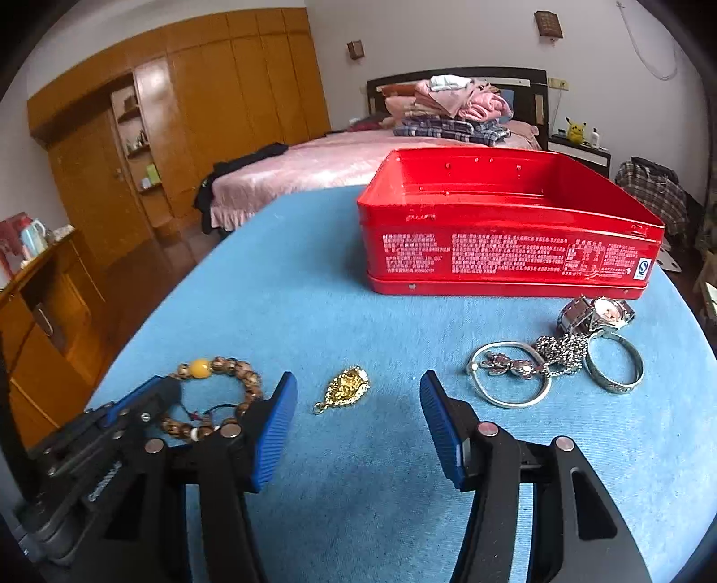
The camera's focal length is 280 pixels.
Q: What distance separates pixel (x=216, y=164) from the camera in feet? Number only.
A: 4.7
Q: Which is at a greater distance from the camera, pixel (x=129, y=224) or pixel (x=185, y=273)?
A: pixel (x=129, y=224)
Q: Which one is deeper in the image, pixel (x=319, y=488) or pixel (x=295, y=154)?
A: pixel (x=295, y=154)
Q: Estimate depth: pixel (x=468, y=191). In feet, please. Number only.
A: 1.1
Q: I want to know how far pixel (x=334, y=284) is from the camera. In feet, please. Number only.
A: 0.7
